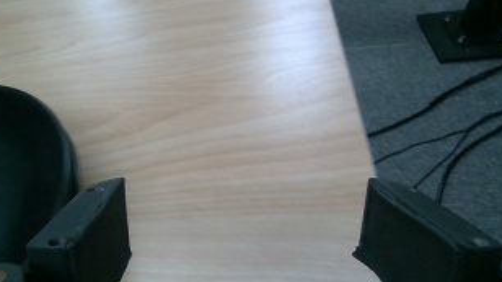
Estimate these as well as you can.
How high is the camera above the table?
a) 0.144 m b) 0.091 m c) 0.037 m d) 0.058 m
a)
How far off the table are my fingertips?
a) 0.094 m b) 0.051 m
b)
